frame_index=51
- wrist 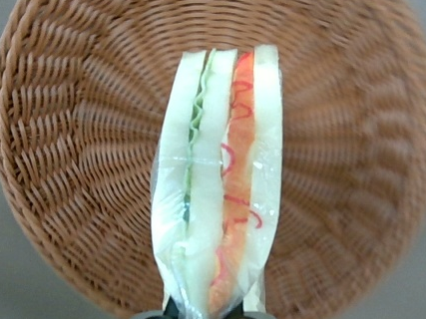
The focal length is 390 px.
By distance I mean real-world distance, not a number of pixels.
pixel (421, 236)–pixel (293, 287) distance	11.1cm
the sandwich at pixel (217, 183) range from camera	14.2cm
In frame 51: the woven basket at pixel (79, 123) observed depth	30.3cm
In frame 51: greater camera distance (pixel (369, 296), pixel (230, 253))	pixel (369, 296)
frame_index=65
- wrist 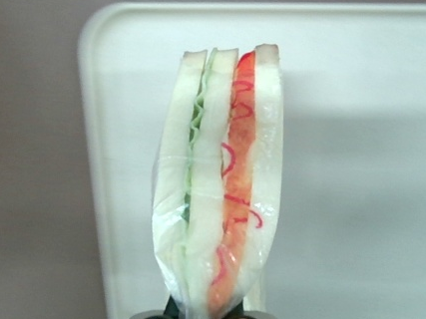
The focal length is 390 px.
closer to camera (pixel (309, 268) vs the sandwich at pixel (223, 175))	the sandwich at pixel (223, 175)
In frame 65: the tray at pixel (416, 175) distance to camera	26.4cm
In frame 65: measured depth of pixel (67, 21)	26.5cm
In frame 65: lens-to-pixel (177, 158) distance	13.4cm
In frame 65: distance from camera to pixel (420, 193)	26.7cm
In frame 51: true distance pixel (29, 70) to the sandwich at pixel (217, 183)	18.6cm
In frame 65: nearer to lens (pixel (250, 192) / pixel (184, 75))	pixel (250, 192)
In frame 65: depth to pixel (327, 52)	24.9cm
